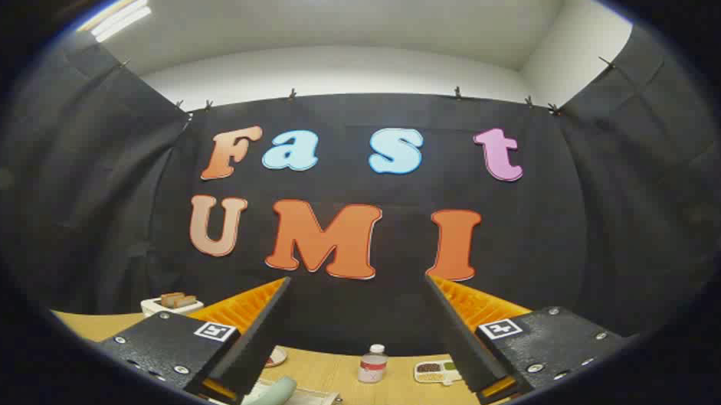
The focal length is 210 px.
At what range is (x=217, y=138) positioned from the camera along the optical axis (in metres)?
0.738

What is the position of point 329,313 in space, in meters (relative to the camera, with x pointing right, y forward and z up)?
(-0.089, 0.565, -0.333)

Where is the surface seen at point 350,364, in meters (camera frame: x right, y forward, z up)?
(-0.023, 0.490, -0.476)

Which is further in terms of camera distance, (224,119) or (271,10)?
(271,10)

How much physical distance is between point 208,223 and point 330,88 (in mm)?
1011

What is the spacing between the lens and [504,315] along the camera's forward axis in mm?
78

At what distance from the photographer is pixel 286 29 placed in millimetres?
1174

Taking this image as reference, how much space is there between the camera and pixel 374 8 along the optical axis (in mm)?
1044

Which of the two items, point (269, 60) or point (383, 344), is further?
point (269, 60)

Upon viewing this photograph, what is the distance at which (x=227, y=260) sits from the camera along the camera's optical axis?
2.010ft

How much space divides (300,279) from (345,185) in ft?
1.063

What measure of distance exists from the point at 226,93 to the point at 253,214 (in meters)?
1.119

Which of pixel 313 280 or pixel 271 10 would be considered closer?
pixel 313 280

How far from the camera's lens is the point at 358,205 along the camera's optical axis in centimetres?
63.4

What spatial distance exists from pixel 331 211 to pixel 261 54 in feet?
4.933

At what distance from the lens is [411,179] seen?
643 millimetres

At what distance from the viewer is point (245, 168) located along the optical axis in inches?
27.21
